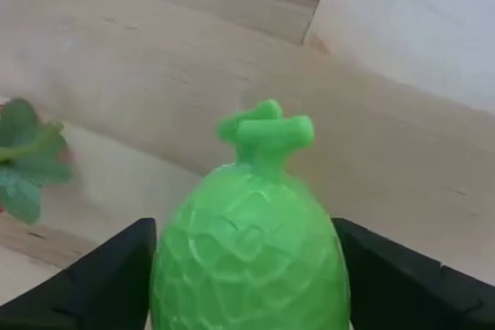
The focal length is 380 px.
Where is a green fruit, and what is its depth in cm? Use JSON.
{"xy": [249, 300], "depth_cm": 7.5}
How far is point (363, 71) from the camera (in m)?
0.097
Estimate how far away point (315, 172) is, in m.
0.107
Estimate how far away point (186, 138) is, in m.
0.112
